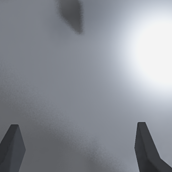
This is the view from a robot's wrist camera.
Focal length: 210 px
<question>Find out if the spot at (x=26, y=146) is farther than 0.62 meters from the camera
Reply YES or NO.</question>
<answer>NO.</answer>
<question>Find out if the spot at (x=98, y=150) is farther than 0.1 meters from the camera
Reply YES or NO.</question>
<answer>YES.</answer>
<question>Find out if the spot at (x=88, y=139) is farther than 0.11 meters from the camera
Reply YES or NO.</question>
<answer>YES.</answer>
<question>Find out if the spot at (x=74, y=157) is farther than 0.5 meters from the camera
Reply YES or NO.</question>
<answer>NO.</answer>
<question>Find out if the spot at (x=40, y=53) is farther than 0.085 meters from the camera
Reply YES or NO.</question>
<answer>YES.</answer>
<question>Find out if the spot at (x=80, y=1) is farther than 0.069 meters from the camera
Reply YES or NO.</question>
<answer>YES.</answer>
